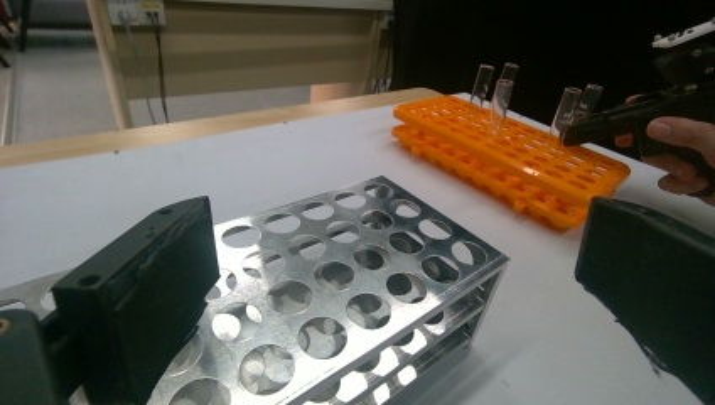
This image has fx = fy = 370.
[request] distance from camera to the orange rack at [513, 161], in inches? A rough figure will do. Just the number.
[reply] 14
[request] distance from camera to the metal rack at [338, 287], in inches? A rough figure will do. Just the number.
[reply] 6
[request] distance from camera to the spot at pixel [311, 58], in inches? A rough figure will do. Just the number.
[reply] 69
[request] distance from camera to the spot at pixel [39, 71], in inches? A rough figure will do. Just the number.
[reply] 101
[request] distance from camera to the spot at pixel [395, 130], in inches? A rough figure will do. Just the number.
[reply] 18
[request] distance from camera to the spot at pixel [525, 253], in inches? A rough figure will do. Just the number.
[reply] 13
